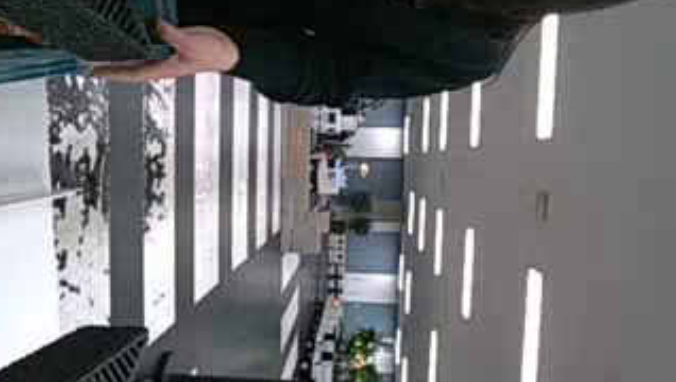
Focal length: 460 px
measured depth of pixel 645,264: 257.6 cm.
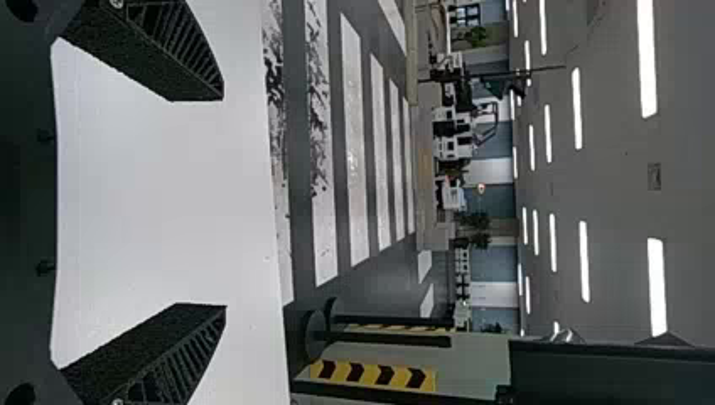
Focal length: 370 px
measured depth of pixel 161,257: 39.5 cm.
